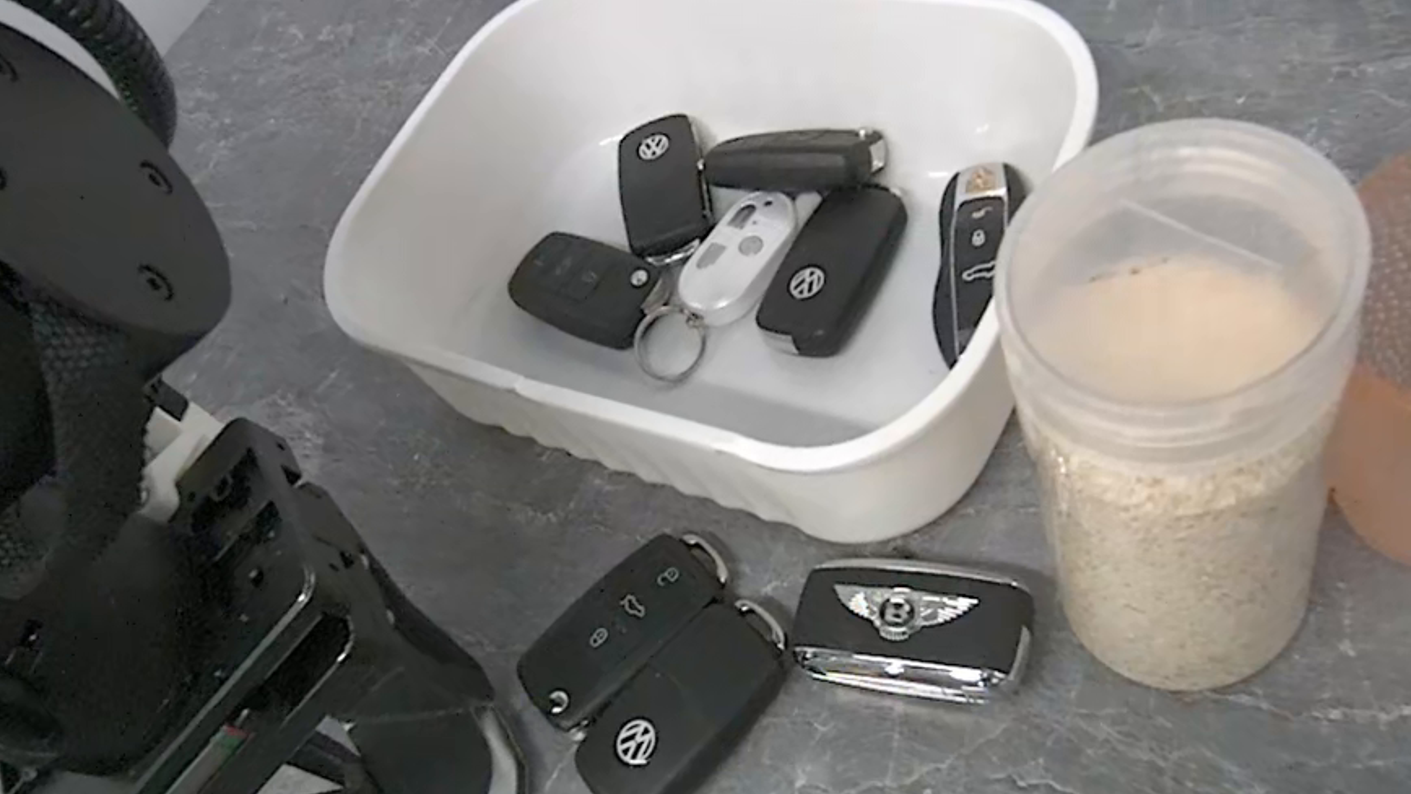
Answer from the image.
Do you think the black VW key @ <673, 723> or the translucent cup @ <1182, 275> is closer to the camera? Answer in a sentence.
Of the two, the black VW key @ <673, 723> and the translucent cup @ <1182, 275>, the one nearest the camera is the translucent cup.
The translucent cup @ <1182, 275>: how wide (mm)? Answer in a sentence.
From the image, the width of the translucent cup @ <1182, 275> is estimated at 57mm.
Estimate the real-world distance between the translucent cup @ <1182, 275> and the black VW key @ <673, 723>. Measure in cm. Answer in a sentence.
A straight line from the translucent cup @ <1182, 275> to the black VW key @ <673, 723> would be 17.9cm long.
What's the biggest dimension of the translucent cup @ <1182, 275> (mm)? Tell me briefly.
The longest side of the translucent cup @ <1182, 275> is approximately 125mm.
